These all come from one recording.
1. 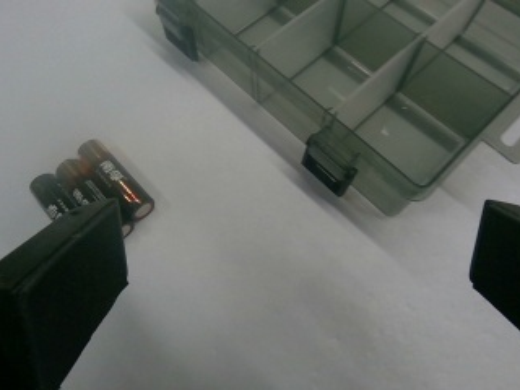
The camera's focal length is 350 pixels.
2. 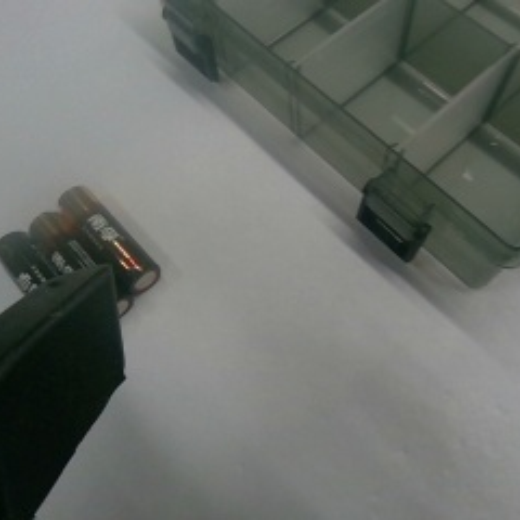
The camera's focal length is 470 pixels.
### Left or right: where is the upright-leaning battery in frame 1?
left

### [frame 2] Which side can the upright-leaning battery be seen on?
left

